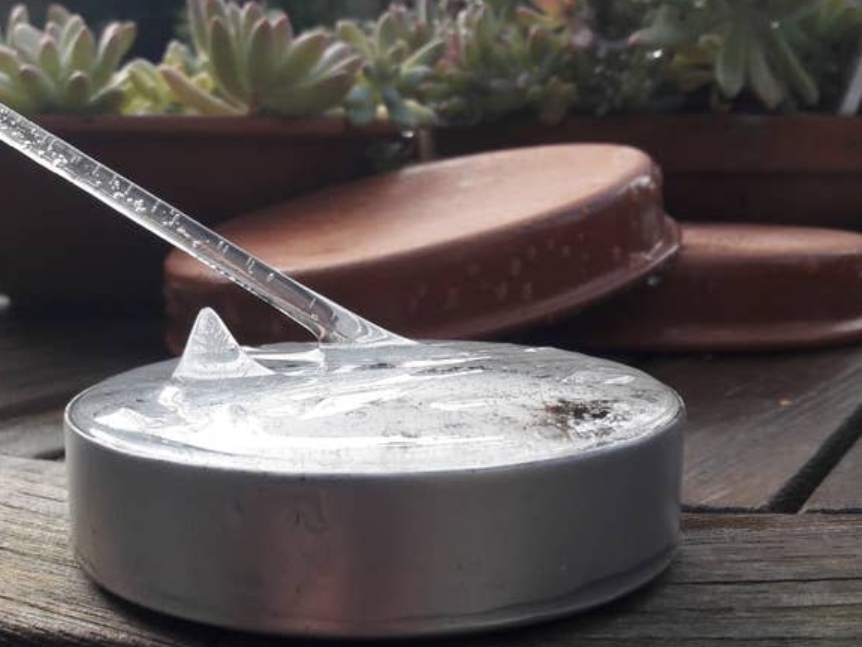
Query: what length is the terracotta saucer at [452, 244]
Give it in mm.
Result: 144 millimetres
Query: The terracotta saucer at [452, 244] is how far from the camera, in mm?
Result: 518 millimetres
